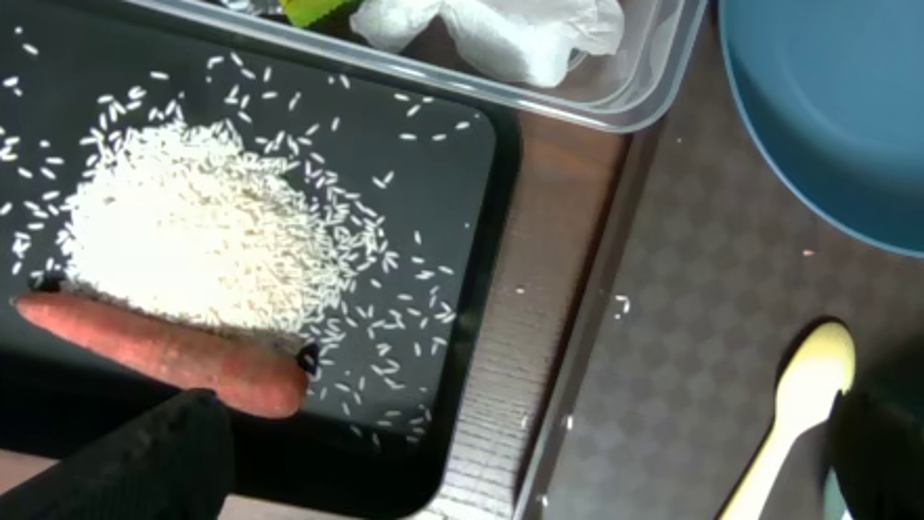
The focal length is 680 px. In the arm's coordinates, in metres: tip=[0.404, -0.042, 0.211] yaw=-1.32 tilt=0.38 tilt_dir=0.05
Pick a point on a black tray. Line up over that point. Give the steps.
Black tray: at (15, 393)
Where the gripper would land: (486, 216)
Gap right in the picture ≈ -0.213 m
Gap up in the picture ≈ -0.082 m
Picture right, in the arm's axes = (cos(yaw), sin(yaw)) = (cos(-1.32), sin(-1.32)) = (0.248, -0.969)
Picture up, in the arm's axes = (-sin(yaw), cos(yaw)) = (0.969, 0.248)
Move = gap right · picture right + gap up · picture up = -0.213 · (0.248, -0.969) + (-0.082) · (0.969, 0.248) = (-0.132, 0.186) m
Goal = tip + move = (0.404, -0.042) + (-0.132, 0.186) = (0.272, 0.144) m
Distance to move = √((-0.132)² + 0.186²) = 0.228 m
Lined up already (within 0.02 m)? 0.228 ≥ 0.02, so no
